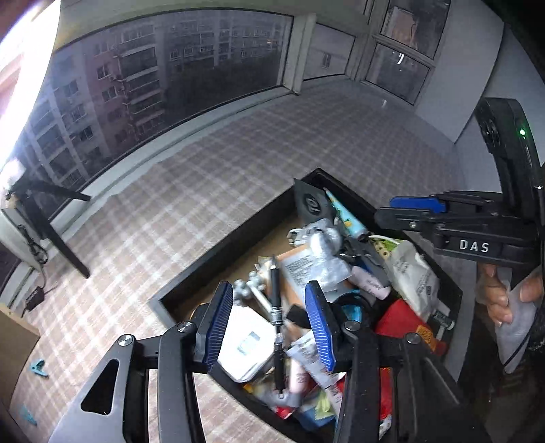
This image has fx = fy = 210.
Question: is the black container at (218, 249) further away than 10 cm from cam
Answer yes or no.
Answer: yes

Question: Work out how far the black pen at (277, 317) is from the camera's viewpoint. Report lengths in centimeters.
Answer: approximately 19.2 cm

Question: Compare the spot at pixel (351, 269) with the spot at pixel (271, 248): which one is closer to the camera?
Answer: the spot at pixel (351, 269)

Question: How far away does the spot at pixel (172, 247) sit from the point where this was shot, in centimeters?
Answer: approximately 27.8 cm

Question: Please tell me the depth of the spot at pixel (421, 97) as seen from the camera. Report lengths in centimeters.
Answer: approximately 78.0 cm

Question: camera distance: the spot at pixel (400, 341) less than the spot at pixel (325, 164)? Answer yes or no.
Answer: yes

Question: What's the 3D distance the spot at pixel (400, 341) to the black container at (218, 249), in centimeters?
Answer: approximately 21.2 cm

